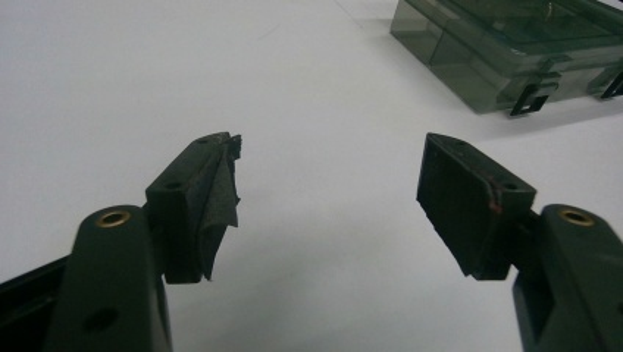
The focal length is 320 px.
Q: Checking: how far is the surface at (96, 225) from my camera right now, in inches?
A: 2.7 in.
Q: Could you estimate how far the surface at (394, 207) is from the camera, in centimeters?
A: The surface at (394, 207) sits about 16.3 cm away.
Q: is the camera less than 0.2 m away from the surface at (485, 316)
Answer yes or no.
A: yes
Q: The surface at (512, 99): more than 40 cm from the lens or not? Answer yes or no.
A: no
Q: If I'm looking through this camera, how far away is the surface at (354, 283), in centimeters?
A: 13.2 cm or so.
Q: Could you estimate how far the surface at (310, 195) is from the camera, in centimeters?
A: That's 15.8 cm.
